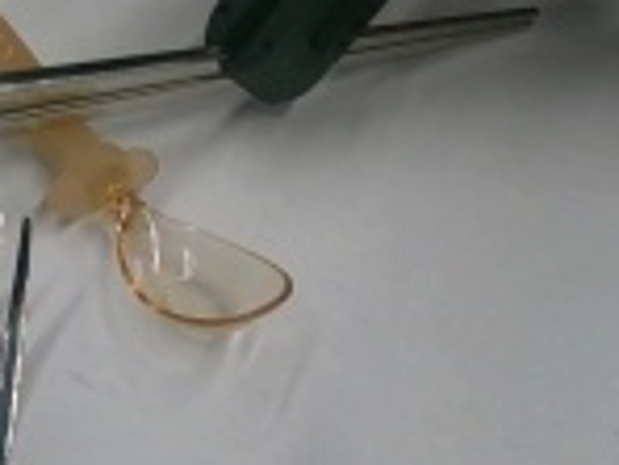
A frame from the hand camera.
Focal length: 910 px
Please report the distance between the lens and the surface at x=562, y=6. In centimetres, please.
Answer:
Along the camera's viewing axis, the surface at x=562, y=6 is 32.4 cm out.
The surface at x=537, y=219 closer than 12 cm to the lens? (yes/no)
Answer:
No
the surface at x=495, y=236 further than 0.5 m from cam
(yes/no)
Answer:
No
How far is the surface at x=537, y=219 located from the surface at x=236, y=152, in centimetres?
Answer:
The real-world distance between the surface at x=537, y=219 and the surface at x=236, y=152 is approximately 7.5 cm.
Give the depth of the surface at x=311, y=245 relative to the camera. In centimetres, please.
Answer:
In camera coordinates, the surface at x=311, y=245 has a depth of 20.9 cm.
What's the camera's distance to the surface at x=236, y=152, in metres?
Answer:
The surface at x=236, y=152 sits 0.226 m from the camera.
